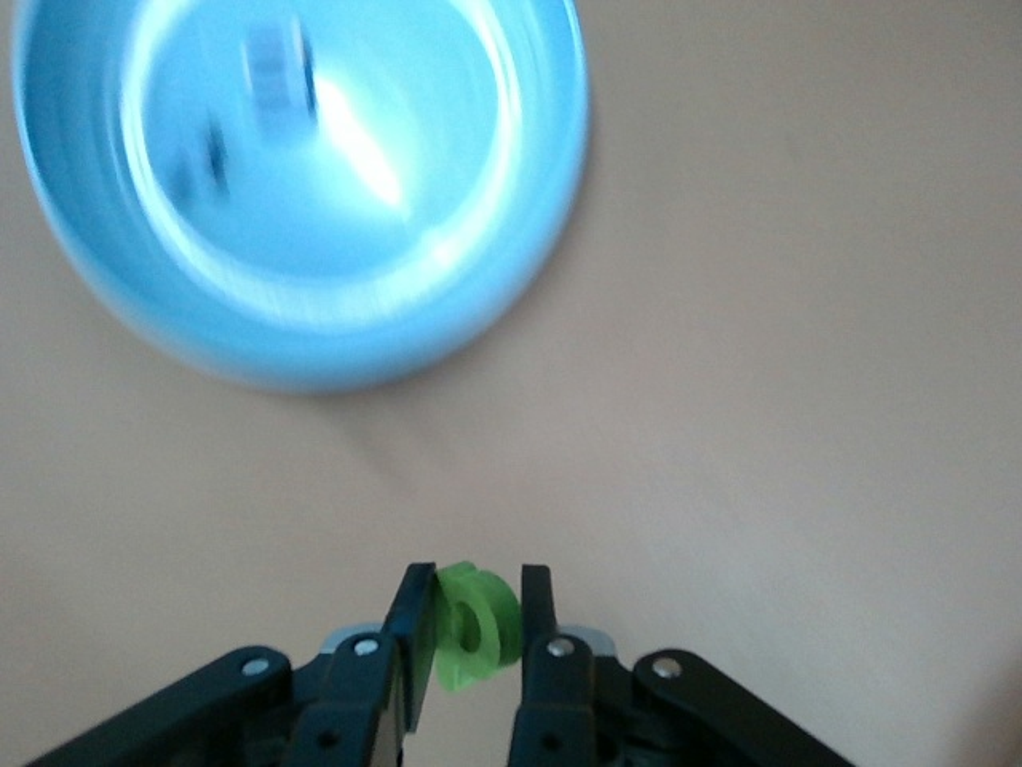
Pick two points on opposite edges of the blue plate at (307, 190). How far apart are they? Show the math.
Real size ≈ 18.5 cm
Opposite edges: (40, 194), (574, 194)
Size in the image = 574 - 40 = 534 px
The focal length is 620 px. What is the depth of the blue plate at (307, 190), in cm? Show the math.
Depth = focal length × real size / size in the image = 620 × 18.5 / 534 = 21.5 cm
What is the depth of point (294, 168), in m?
0.232
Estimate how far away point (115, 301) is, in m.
0.216
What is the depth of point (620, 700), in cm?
10.9
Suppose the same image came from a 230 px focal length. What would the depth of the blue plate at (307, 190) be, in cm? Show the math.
Depth = focal length × real size / size in the image = 230 × 18.5 / 534 = 8.0 cm
